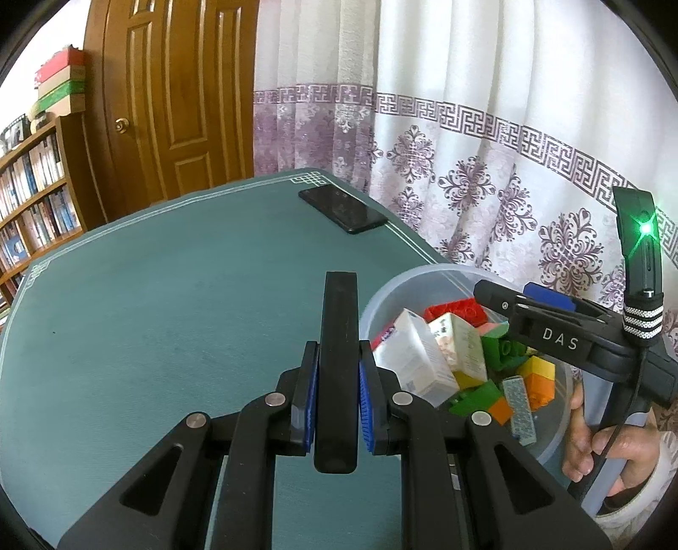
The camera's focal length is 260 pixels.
in camera coordinates (x right, y down, z forward), what is the position of the long black bar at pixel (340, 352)? use meters. Answer: (0.002, 0.029, 0.107)
Write the position of the black phone relative to the camera as x, y, z, in meters, using the axes x right, y down, z forward. Answer: (0.027, -0.108, 0.402)
